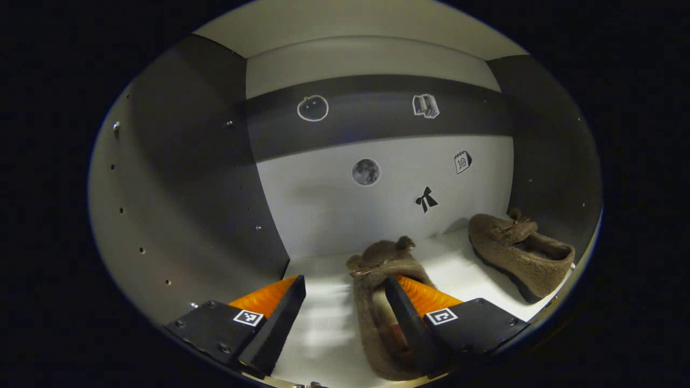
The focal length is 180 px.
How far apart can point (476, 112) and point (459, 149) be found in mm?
94

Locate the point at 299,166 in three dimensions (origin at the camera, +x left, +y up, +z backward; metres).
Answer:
(0.063, 0.050, -0.232)

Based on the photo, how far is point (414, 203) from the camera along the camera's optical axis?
257 mm

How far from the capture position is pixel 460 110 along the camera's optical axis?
0.653ft

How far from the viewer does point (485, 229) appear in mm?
187

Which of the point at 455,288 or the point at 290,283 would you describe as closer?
the point at 290,283

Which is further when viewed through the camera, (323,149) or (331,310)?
(323,149)

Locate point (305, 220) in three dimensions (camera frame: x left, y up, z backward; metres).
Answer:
(0.061, -0.041, -0.263)

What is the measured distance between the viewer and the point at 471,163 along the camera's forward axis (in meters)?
0.232

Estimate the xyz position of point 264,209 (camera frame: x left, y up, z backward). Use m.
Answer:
(0.121, -0.021, -0.242)

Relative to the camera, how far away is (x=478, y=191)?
0.251 metres

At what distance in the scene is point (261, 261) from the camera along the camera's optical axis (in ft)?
0.652

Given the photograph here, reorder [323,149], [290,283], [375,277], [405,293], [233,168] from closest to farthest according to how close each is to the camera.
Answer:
[405,293], [290,283], [375,277], [233,168], [323,149]

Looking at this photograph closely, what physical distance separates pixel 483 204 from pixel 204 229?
1.409 ft

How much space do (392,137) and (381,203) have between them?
0.112 metres

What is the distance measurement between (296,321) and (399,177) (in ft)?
0.871

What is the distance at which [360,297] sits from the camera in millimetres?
142

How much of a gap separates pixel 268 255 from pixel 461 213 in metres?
0.339

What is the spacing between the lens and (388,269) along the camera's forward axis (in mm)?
143

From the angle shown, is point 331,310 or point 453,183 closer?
point 331,310

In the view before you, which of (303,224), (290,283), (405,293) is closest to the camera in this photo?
(405,293)

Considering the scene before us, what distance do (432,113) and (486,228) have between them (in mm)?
210

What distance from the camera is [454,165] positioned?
0.768 feet
